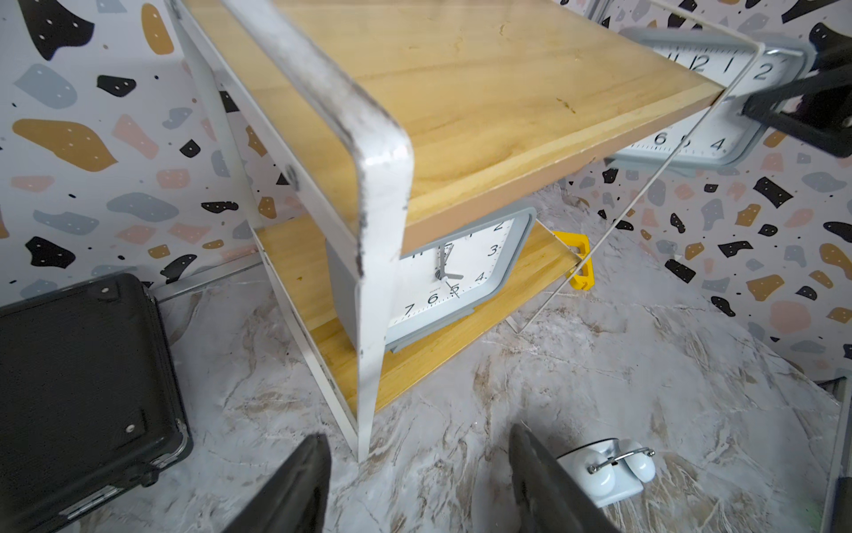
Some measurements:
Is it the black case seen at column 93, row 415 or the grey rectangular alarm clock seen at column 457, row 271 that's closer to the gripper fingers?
the grey rectangular alarm clock

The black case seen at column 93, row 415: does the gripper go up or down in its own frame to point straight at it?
down

